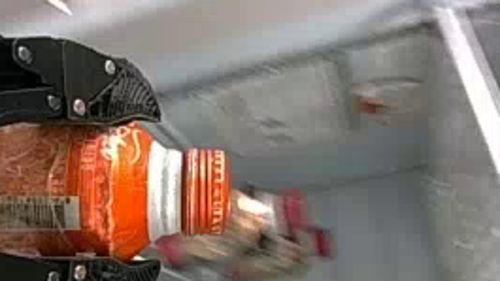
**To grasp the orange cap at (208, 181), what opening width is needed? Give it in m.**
Approximately 0.018 meters

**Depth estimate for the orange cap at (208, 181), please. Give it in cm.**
Approximately 16.3 centimeters

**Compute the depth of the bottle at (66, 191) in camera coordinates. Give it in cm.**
Approximately 13.8 centimeters

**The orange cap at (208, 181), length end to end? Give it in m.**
Approximately 0.034 meters

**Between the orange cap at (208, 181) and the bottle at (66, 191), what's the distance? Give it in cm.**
Approximately 5.0 centimeters

